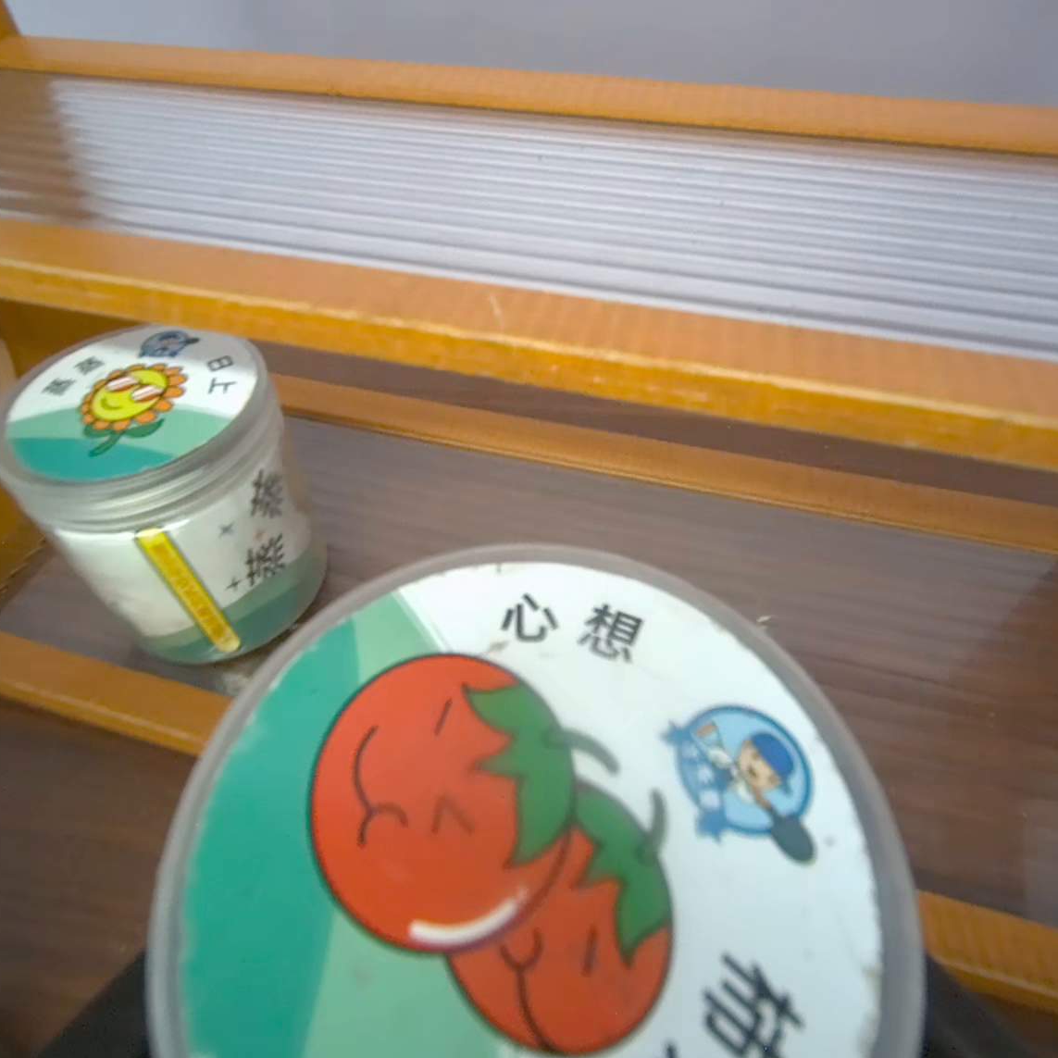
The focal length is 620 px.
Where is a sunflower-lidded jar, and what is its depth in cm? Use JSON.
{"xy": [155, 501], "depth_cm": 18.5}
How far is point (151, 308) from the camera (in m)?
0.136
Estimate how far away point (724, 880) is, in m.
0.068
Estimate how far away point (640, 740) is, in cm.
7.6
